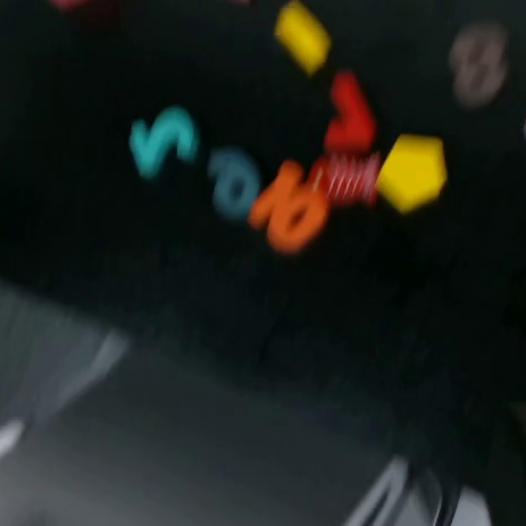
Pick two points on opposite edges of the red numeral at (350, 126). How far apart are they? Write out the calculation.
Physical span ≈ 4.3 cm
Edges: (347, 156), (357, 80)
Span in pixels = √((357 - 347)² + (156 - 80)²) = 77 px
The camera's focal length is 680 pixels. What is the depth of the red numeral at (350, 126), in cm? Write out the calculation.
Depth = focal length · physical span / span in pixels = 680 · 4.3 / 77 = 38.0 cm
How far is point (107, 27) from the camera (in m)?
0.432
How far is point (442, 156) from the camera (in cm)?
37.0
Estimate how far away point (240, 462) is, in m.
0.404
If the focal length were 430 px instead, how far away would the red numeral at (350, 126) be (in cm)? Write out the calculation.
Depth = focal length · physical span / span in pixels = 430 · 4.3 / 77 = 24.0 cm
